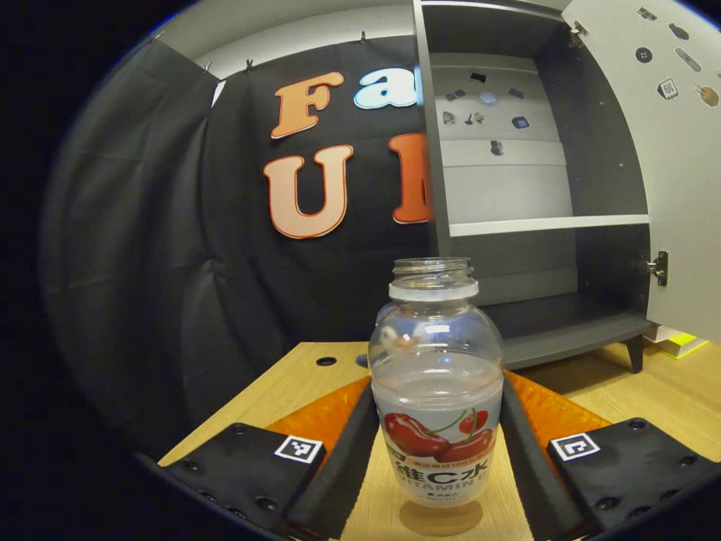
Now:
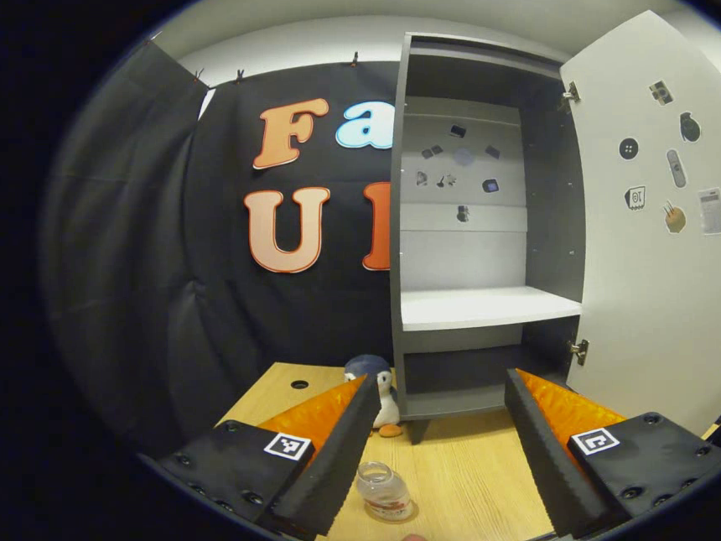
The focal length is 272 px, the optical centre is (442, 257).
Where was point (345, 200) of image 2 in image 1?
[370, 155]
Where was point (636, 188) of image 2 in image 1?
[665, 81]
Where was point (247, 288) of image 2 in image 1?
[268, 261]
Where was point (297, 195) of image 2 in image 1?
[318, 156]
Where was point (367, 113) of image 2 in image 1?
[383, 78]
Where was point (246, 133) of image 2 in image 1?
[261, 112]
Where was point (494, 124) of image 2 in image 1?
[512, 71]
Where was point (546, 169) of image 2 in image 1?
[573, 99]
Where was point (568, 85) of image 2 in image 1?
[573, 24]
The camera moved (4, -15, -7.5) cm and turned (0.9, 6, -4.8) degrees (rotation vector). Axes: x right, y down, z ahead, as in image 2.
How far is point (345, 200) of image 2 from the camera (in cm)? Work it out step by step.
Same point in image 1: (370, 155)
Lens distortion: too large to triangulate
Depth by eye ≈ 79.8 cm
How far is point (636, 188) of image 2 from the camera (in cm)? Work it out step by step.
Same point in image 1: (665, 81)
Lens distortion: too large to triangulate
Depth by eye ≈ 31.5 cm
